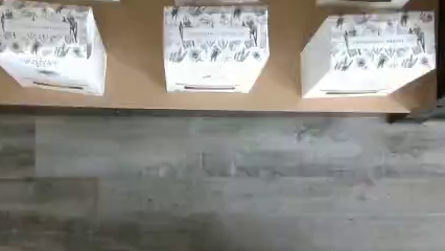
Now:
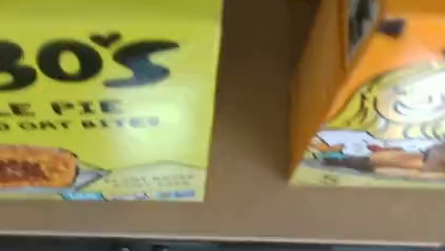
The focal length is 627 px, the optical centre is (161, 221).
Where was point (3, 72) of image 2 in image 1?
out of view
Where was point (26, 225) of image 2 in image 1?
out of view
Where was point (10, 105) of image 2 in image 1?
out of view
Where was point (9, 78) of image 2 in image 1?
out of view
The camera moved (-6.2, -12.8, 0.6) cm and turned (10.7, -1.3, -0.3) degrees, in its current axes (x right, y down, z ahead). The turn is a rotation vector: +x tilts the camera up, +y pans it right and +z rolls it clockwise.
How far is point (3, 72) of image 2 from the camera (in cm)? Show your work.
Same point in image 1: out of view, so can't triangulate
Estimated depth ~ 17.7 cm
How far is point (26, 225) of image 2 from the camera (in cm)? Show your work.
Same point in image 1: out of view, so can't triangulate
Estimated depth ~ 29.7 cm
